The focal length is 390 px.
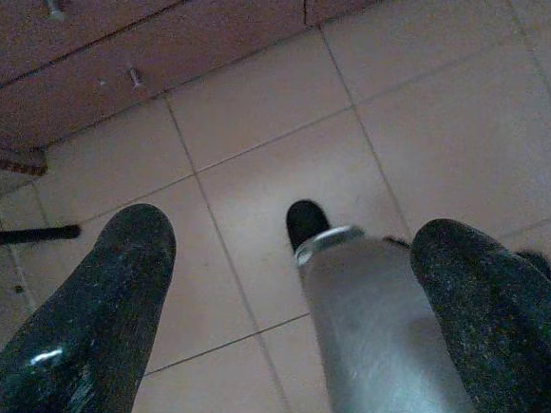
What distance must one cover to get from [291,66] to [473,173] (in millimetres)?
357

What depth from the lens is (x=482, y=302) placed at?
0.071 meters

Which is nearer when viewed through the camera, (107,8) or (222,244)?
(107,8)

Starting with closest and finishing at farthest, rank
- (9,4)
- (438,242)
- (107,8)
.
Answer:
(438,242) < (9,4) < (107,8)

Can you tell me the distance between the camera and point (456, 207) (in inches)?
25.18

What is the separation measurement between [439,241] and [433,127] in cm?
61.8

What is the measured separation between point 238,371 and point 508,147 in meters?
0.594

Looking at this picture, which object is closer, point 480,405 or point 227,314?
point 480,405

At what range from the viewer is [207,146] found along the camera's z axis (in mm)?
683

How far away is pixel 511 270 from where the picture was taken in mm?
71

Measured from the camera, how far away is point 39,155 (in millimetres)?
696

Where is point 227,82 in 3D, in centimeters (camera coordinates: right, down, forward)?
(-8.5, -22.0, 68.2)

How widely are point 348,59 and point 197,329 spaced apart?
0.541 meters

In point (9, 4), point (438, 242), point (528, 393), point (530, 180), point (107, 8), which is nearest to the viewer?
point (528, 393)

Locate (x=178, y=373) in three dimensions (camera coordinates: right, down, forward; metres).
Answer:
(-0.173, 0.299, 0.676)

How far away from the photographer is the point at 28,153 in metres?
0.668

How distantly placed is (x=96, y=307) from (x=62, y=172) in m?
0.756

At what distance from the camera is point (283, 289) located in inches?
26.02

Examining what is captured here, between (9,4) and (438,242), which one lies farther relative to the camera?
(9,4)

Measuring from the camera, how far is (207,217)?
0.680 metres

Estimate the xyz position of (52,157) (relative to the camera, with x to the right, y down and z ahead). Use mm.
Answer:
(-419, -93, 716)

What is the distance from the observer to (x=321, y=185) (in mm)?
661

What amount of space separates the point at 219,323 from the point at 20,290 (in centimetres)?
38.9
